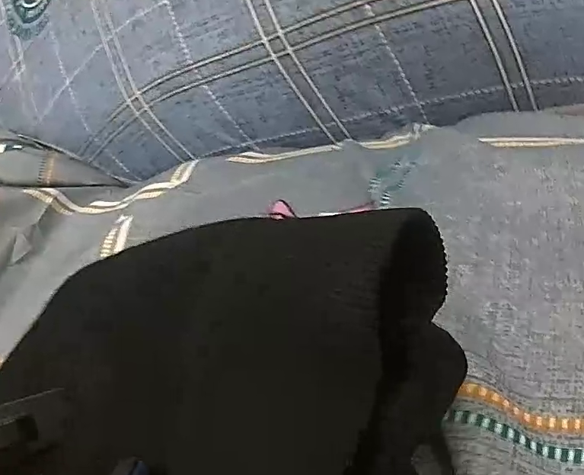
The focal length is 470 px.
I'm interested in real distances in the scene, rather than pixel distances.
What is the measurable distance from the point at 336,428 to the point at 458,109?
0.999ft

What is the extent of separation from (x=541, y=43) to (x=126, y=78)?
0.355 m

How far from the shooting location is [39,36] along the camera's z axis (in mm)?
444

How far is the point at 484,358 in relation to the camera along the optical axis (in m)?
0.144

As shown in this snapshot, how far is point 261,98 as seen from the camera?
38.6 cm

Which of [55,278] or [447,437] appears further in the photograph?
[55,278]

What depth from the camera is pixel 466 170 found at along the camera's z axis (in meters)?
0.237

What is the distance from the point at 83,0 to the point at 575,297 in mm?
480

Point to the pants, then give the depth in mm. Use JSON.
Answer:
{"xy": [238, 387], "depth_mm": 102}

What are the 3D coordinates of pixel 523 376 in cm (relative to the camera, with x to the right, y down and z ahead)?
(7.5, 4.0, 13.2)

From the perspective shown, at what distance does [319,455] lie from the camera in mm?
84

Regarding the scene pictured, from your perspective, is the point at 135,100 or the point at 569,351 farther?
the point at 135,100

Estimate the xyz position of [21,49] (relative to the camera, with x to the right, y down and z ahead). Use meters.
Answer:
(-0.307, -0.243, 0.463)

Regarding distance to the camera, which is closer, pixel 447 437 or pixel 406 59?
pixel 447 437

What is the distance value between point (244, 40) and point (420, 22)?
13.9 centimetres

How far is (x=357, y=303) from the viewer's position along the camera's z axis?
0.316ft

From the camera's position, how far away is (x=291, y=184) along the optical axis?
1.008 ft

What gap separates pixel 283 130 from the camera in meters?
0.400
